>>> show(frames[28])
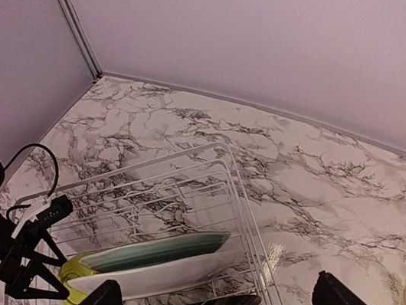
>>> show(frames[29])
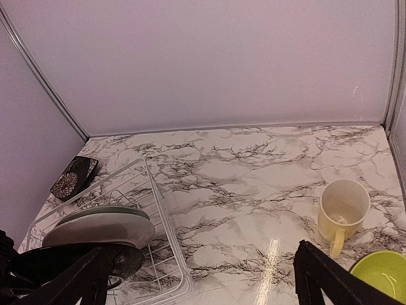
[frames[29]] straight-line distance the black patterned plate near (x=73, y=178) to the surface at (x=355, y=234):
869 mm
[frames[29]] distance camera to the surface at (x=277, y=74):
480 mm
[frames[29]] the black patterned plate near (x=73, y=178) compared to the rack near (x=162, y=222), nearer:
The rack
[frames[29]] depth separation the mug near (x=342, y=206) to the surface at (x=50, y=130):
512 mm
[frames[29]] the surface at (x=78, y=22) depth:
523 mm
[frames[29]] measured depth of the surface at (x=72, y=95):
791 mm
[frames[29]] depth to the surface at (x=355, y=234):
302 mm
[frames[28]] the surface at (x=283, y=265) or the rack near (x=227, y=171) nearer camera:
The surface at (x=283, y=265)
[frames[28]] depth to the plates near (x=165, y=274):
207 mm
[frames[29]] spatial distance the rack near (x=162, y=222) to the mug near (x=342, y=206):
374 mm
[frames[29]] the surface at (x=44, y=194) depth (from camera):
776 mm
